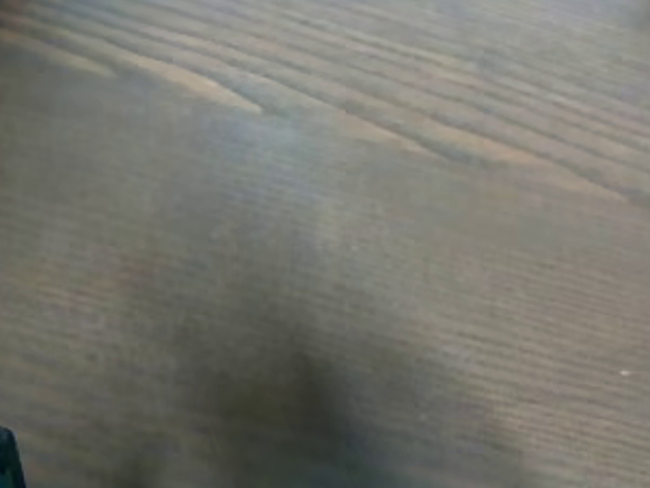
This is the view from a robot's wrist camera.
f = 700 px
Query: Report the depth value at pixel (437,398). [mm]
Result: 224 millimeters
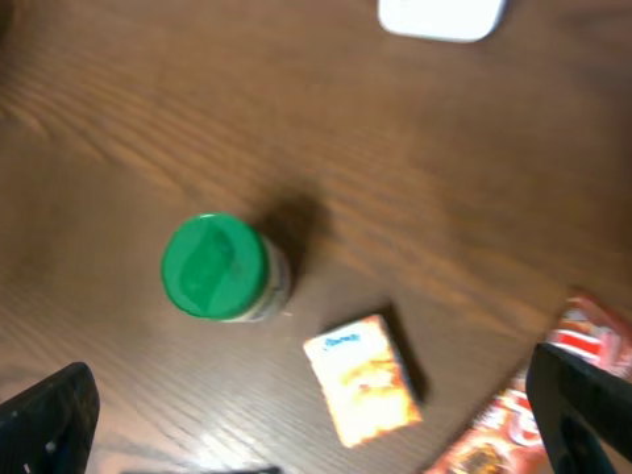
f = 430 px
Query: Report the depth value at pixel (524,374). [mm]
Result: 288 millimeters
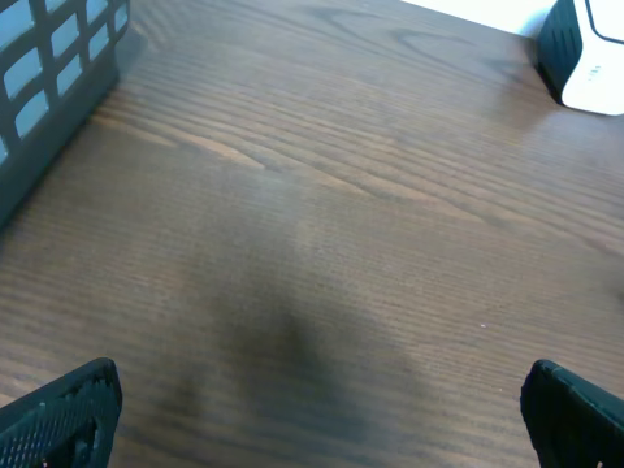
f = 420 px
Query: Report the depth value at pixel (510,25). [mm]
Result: 507 millimeters
